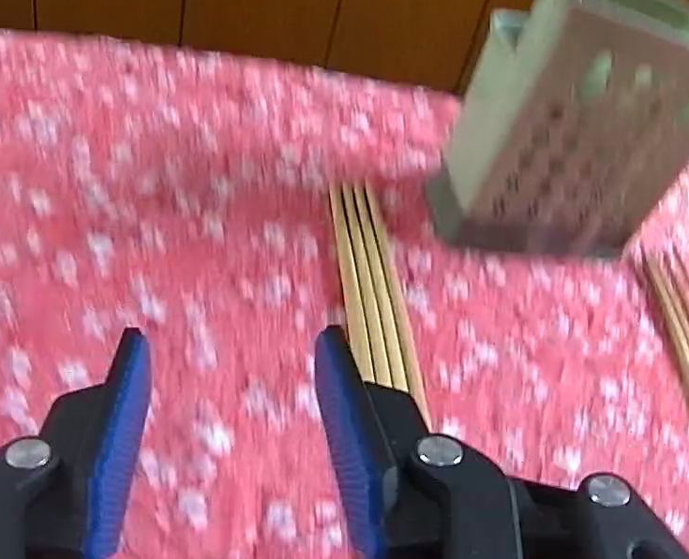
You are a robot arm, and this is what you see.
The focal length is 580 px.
* **camera distance the spot at pixel (662,233) minus the spot at pixel (98,120):** 7.9 cm
* **the spot at pixel (24,293) observed depth:** 20.8 cm
* **the spot at pixel (235,5) to the spot at pixel (410,431) depth separation:** 117.7 cm
* **shallower of the spot at pixel (79,535) and the spot at pixel (68,87):** the spot at pixel (79,535)
* **3D dist the spot at pixel (79,535) to the spot at pixel (410,431):** 5.2 cm
